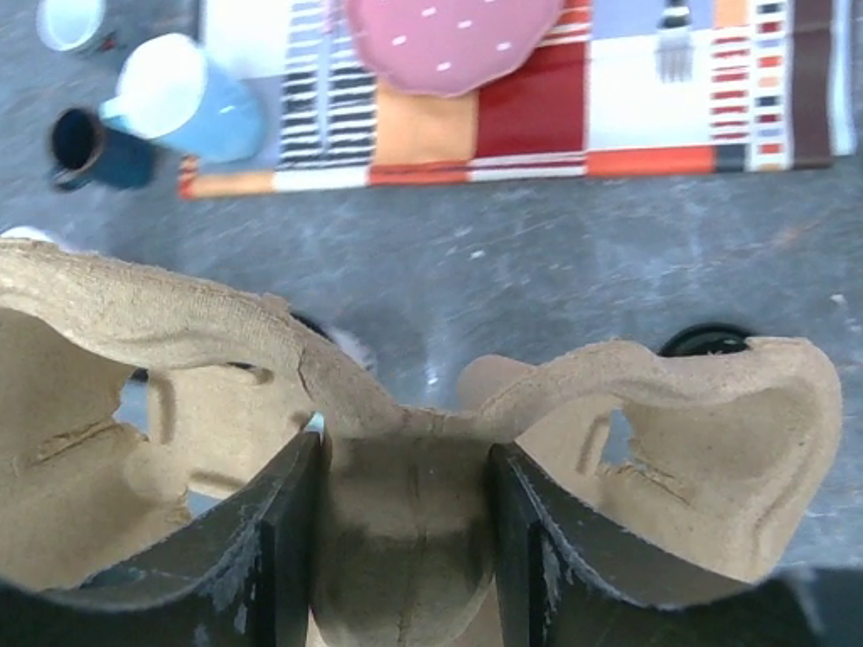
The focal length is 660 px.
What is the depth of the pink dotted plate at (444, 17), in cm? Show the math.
True size ≈ 18.1 cm
Edge pixels: (349, 21), (555, 21)
Size in the image = 555 - 349 = 206 px
Distance from the camera = focal length × true size / size in the image = 660 × 18.1 / 206 = 58.0 cm
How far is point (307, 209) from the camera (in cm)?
60.8
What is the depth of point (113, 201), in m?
0.684
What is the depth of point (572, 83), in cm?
53.0
